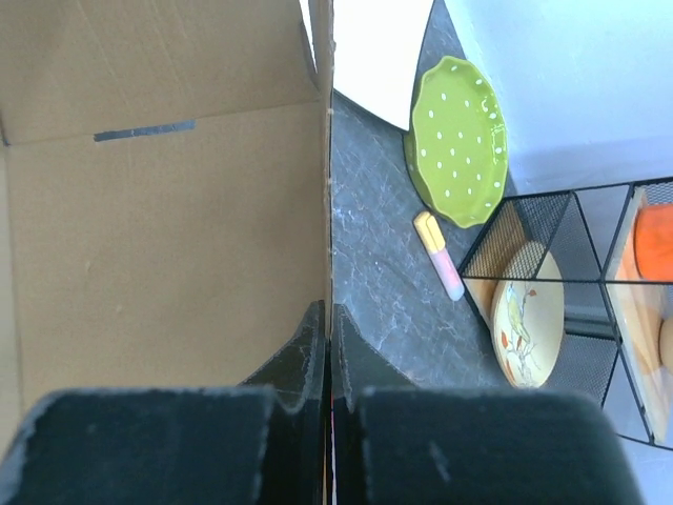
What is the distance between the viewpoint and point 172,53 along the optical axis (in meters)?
0.164

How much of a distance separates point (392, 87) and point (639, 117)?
0.307m

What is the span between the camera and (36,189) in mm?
209

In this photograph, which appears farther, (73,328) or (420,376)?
(420,376)

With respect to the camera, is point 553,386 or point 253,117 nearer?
point 253,117

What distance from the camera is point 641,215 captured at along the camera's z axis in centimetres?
43.2

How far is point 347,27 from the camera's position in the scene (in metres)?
0.367

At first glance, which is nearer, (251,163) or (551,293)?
(251,163)

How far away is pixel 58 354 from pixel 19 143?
112 mm

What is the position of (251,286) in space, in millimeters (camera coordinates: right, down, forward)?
(-35, 14, 176)

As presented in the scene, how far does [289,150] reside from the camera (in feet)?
0.564

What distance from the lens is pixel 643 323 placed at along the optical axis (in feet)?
1.477

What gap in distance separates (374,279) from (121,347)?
10.29 inches

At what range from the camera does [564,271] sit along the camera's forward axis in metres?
0.599

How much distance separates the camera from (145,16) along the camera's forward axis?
157 mm

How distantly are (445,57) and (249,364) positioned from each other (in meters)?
0.410

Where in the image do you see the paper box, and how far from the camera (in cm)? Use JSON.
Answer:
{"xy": [158, 231], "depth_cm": 18.8}

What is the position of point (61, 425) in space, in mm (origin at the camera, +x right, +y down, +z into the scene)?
(-22, 14, 32)
